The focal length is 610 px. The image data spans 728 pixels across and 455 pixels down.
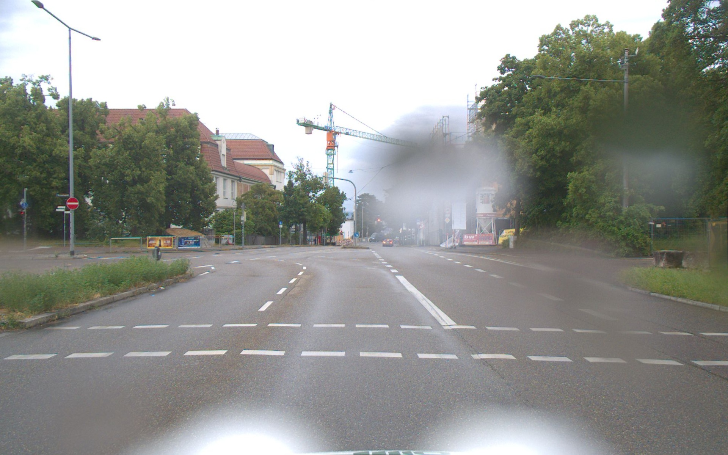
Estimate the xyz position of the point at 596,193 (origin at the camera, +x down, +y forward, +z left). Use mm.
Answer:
(-1645, 35260, -13024)

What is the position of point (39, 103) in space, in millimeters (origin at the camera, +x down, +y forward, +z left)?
(-9439, 50461, 27217)

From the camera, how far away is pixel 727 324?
10615mm

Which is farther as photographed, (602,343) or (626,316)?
(626,316)

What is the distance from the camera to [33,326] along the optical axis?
9530 millimetres

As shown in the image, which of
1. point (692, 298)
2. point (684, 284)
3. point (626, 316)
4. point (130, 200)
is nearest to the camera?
point (626, 316)

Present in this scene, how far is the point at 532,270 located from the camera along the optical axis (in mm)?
23972

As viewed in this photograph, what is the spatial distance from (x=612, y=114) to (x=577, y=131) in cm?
222

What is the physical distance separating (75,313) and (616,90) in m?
35.9

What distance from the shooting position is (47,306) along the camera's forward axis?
1056 centimetres

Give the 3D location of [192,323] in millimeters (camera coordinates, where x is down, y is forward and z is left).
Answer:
(1535, 9902, 2873)

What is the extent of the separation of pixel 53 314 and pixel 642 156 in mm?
37176

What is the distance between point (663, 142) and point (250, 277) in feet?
46.0

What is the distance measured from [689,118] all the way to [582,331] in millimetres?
12212

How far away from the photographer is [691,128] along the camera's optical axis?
1768 cm

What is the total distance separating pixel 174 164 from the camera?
5813cm

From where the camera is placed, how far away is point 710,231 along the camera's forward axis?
24.0m

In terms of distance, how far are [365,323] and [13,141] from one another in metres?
47.5

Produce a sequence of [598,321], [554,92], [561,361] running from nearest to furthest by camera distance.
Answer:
[561,361]
[598,321]
[554,92]

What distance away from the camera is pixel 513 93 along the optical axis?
4371 cm

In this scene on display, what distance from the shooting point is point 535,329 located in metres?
9.51

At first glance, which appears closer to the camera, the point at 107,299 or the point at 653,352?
the point at 653,352

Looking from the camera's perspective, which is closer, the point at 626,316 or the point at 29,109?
the point at 626,316
